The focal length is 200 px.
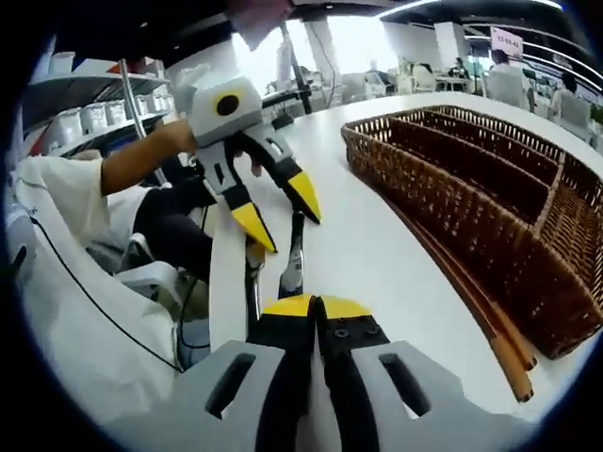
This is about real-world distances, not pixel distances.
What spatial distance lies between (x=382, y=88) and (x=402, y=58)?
4.346 feet

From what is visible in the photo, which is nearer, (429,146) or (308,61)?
(429,146)

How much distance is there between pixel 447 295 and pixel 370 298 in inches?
2.06

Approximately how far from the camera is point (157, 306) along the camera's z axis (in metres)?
0.286

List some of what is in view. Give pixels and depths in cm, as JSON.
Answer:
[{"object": "basket", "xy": [471, 179], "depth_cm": 15.9}, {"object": "knife", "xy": [294, 270], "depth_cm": 14.9}]

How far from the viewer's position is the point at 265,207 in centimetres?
23.2

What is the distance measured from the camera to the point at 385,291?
0.117 meters

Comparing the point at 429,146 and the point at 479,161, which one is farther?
the point at 429,146

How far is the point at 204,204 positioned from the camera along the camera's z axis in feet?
2.950

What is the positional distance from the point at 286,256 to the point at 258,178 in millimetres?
182

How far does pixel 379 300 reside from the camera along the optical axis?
0.113 metres

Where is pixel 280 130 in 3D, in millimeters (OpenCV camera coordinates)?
(-98, -240, 565)

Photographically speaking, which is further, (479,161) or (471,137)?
(471,137)

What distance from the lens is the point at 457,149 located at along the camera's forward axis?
166 mm

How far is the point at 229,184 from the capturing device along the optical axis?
6.80 inches

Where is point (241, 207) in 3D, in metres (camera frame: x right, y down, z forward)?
(-0.062, -0.002, 0.167)

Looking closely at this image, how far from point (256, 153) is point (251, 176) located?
126 millimetres

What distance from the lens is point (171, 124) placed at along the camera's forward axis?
8.67 inches
